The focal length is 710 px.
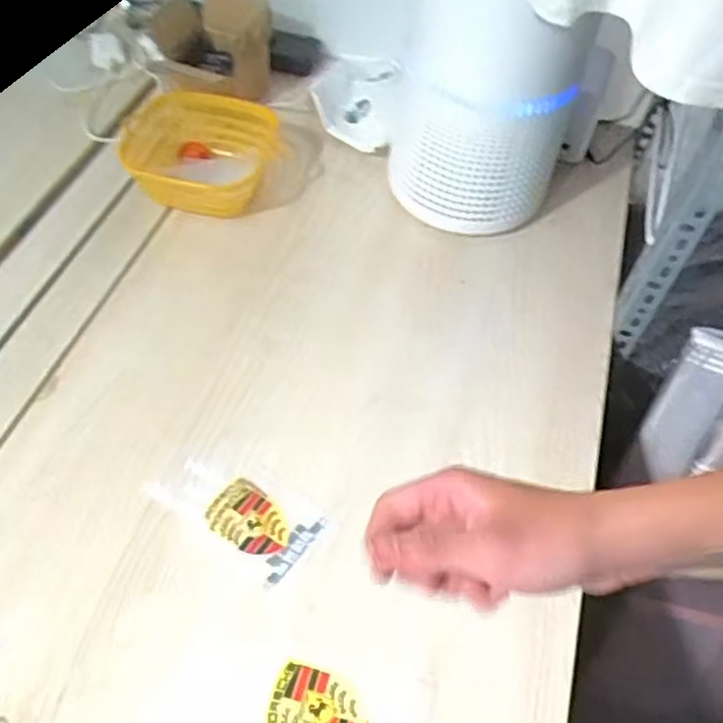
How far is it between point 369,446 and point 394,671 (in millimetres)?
212

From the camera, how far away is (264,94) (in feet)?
3.527

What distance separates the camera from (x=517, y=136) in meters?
0.720

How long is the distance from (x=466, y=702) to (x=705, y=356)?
0.429 metres

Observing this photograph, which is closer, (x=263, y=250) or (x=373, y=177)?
(x=263, y=250)

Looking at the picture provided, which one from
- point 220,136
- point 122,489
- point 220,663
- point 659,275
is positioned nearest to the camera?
point 220,663

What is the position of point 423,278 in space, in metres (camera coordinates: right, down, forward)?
(0.072, -0.097, 0.827)

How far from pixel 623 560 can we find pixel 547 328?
0.476 meters

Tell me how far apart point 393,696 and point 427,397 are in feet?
0.981

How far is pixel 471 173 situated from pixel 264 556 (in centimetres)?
44.2

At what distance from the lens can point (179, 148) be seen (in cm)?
89.1

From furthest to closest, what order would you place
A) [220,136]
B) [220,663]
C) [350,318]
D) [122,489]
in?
[220,136] → [350,318] → [122,489] → [220,663]

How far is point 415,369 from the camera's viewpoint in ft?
2.499

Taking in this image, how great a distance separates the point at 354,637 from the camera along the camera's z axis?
564 mm

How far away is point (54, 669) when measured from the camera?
0.538 metres

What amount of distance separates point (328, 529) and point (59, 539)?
229 millimetres

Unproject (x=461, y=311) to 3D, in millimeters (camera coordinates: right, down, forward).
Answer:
(114, -57, 808)

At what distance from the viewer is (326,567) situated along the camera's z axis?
0.595 metres

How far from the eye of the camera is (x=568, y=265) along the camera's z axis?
0.850 m

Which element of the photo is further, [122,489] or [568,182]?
[568,182]

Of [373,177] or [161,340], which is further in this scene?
[373,177]

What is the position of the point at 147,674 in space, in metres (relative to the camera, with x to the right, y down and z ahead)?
(-0.164, 0.239, 0.542)

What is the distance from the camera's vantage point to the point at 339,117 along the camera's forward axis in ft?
3.202
